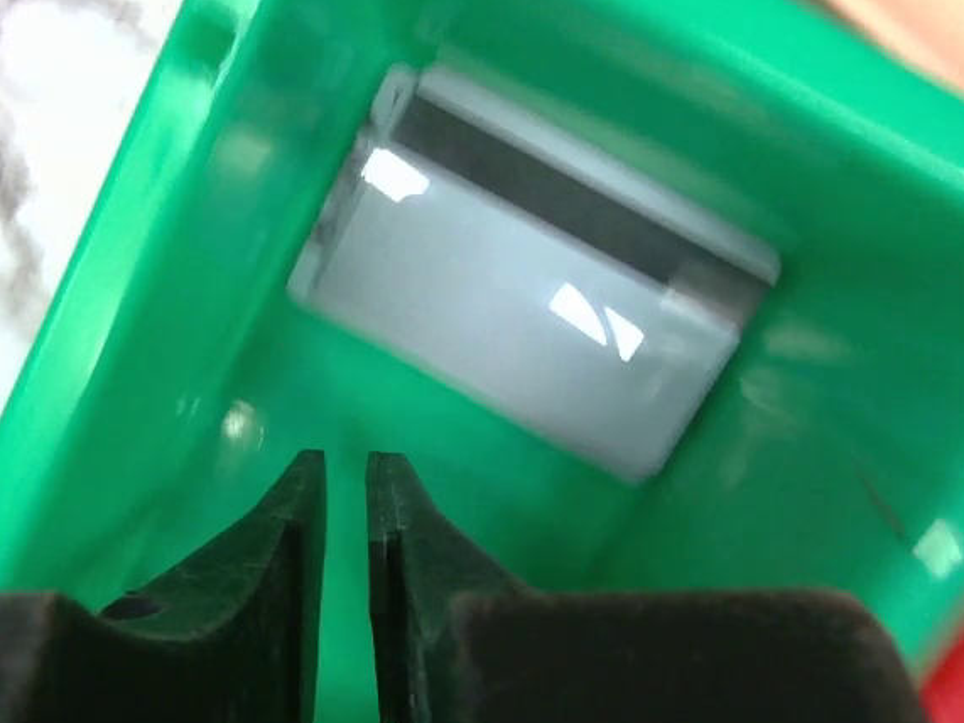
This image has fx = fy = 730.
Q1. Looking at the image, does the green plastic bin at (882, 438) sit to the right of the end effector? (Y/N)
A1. Y.

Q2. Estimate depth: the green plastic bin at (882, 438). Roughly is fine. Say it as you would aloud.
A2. Eleven centimetres.

